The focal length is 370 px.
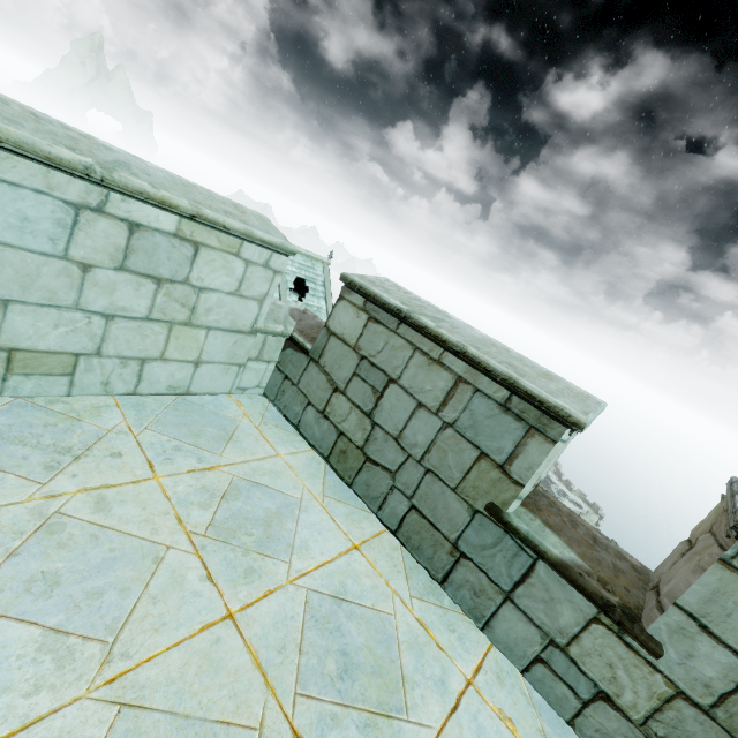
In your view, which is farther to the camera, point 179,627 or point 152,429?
point 152,429

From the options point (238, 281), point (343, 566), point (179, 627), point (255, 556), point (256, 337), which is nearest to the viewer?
point (179, 627)

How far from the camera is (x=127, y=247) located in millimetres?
2535

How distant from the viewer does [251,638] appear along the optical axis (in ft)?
6.23

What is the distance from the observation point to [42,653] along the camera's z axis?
4.88 feet

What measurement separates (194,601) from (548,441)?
2275 millimetres

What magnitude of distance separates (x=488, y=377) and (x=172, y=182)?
9.17 ft

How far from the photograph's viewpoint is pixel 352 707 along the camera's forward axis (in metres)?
1.83

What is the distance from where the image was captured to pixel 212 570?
6.95ft

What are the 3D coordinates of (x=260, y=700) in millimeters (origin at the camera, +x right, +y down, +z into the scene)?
(-497, 1511, 1682)

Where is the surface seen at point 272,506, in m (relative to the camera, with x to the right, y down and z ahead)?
(-0.72, 1.03, 2.77)

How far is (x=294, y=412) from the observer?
3.88 metres

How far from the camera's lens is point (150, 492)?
93.7 inches

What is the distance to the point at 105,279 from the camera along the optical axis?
8.37 feet

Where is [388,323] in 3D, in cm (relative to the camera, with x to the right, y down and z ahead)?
(17, -40, 322)

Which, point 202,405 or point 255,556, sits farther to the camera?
point 202,405

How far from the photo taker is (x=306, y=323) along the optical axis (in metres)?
4.33

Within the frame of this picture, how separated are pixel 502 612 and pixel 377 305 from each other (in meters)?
2.54

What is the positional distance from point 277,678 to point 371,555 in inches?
43.8

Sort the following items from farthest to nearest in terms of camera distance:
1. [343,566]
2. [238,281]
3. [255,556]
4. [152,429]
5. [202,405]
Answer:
[202,405] → [238,281] → [152,429] → [343,566] → [255,556]

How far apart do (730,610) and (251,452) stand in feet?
10.5

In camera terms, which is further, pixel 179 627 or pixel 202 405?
pixel 202 405

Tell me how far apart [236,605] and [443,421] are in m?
1.79
